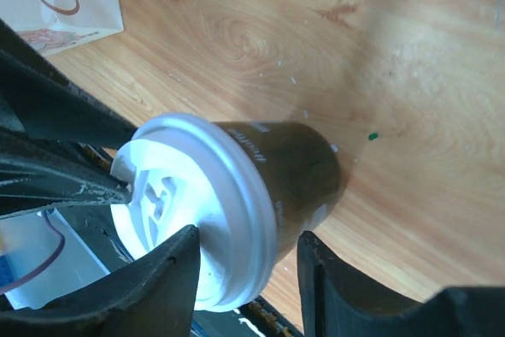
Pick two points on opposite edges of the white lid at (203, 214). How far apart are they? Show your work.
Actual size ≈ 8.1 cm
Edges: (122, 147), (270, 270)
Apparent size = sqrt((270 - 122)^2 + (270 - 147)^2) = 192 px
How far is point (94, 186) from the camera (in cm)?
15.5
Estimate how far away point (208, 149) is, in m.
0.136
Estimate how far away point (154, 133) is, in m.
0.148
